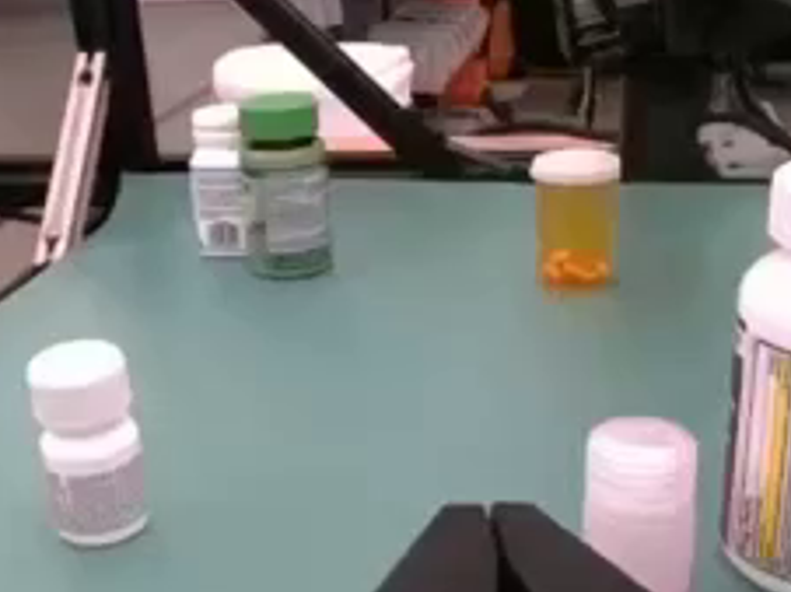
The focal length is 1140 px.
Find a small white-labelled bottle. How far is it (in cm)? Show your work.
Position in the image: (75, 376)
Opposite edges: (73, 340), (107, 544)
Size in the image = √((107 - 73)² + (544 - 340)²) = 207 px
Real size ≈ 7.3 cm
Depth = focal length · real size / size in the image = 1140 · 7.3 / 207 = 40.2 cm
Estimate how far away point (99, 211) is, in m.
0.753
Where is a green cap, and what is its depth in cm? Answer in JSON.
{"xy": [278, 113], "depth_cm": 60.3}
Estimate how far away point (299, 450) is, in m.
0.460
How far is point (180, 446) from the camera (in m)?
0.468
